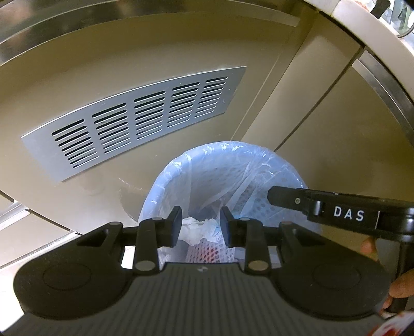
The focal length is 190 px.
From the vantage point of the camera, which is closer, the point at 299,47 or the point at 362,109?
the point at 362,109

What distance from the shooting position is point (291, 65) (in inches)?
9.39

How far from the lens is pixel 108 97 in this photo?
13.0cm

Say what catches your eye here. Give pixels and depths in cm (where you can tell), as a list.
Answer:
- grey slotted vent grille (134, 124): 17.5 cm
- white mesh trash bin (228, 147)
- crumpled white tissue (199, 229)

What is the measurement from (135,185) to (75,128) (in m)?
0.170

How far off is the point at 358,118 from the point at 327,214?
0.174 metres

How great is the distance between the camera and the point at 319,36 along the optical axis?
178 mm

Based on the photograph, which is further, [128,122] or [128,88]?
[128,122]

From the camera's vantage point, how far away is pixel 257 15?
0.419ft

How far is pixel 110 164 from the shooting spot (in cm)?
20.6

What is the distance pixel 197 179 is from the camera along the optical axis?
28.6 cm

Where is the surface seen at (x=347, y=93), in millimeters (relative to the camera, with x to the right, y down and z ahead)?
(190, -94, 187)

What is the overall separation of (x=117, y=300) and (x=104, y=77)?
0.129 meters

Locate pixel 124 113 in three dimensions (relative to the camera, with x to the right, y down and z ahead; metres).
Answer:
(-0.066, -0.045, 0.156)

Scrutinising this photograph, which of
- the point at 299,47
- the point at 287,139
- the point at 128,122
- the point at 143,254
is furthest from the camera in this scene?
the point at 287,139

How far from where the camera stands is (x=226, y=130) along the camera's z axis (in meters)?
0.325

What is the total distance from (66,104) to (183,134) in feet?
0.529

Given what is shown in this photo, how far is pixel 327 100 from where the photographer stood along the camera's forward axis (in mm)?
218
